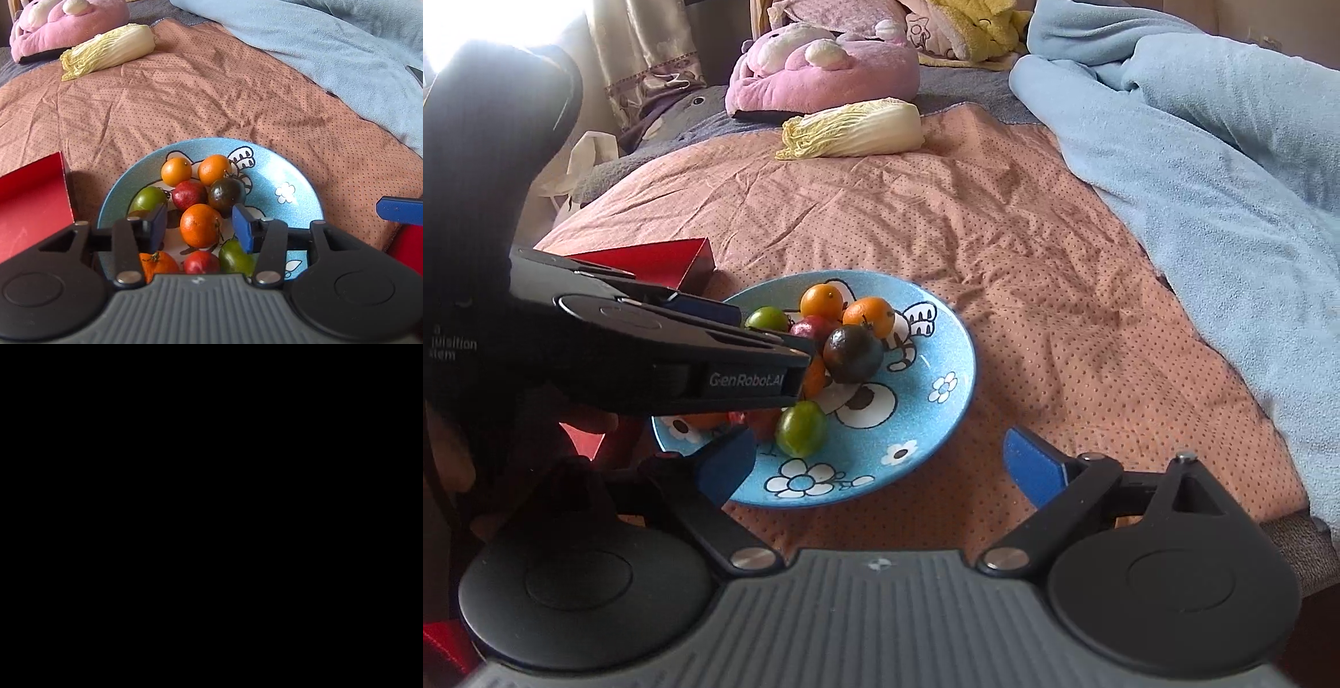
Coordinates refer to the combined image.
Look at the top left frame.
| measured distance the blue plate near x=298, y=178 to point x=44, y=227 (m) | 0.271 |
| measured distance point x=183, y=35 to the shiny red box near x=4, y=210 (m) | 0.469 |
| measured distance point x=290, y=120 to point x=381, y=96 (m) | 0.164 |
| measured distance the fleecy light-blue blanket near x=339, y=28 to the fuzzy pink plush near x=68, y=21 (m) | 0.594 |
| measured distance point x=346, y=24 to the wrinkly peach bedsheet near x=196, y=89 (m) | 0.338 |
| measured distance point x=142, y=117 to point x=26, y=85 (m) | 0.337 |
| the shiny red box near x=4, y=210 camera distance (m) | 0.207 |
